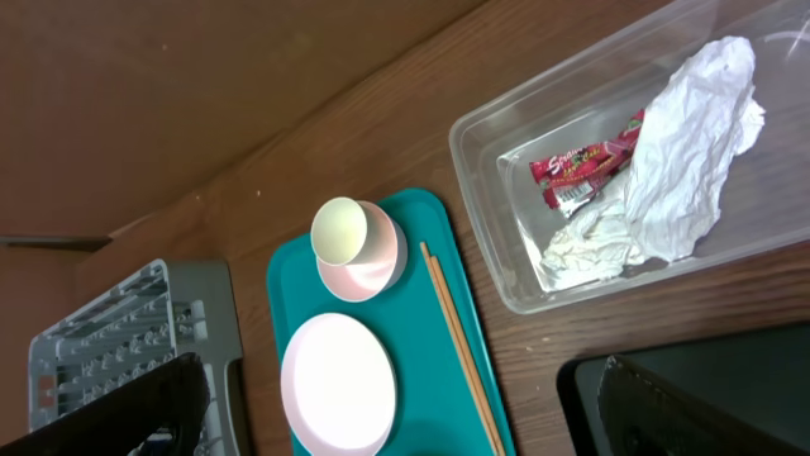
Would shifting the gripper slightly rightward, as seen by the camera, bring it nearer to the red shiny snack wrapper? yes
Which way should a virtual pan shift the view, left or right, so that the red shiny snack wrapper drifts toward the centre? right
